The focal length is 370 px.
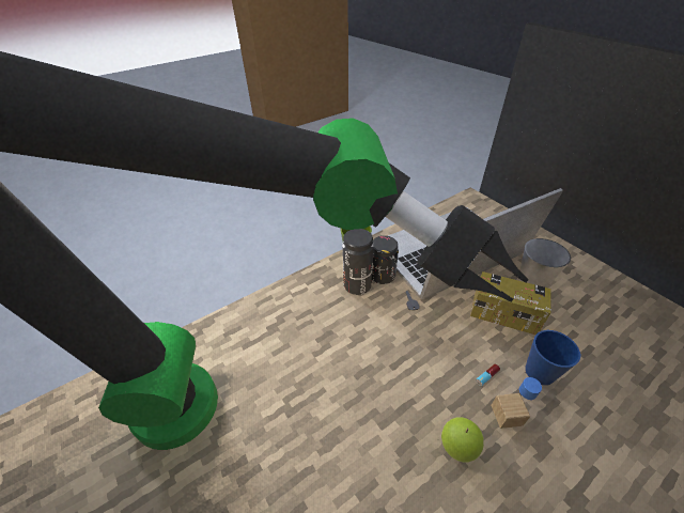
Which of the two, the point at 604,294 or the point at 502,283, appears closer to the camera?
the point at 502,283

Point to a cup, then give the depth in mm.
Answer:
(546,257), 822 mm

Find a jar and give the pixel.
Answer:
(385, 260)

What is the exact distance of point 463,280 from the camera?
49.8cm

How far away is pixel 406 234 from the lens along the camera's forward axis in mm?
939

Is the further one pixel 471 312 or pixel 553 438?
pixel 471 312

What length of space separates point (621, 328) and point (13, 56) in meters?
0.98

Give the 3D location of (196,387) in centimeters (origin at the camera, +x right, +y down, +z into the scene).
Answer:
(-24.6, 22.1, 62.4)

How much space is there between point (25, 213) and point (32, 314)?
0.11m

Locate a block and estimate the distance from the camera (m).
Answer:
[510,410], 0.583 m

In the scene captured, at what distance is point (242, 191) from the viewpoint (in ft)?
7.30

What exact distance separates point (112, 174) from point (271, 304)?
2175 mm

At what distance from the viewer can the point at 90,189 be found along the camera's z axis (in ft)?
7.45

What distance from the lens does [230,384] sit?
0.67 meters

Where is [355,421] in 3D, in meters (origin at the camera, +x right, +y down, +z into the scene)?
(0.022, 0.273, 0.613)

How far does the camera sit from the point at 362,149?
17.42 inches

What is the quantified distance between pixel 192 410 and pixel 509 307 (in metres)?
0.59

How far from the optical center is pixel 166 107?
345mm

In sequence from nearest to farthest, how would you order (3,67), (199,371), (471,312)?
(3,67) < (199,371) < (471,312)

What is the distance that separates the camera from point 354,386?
65.8 centimetres
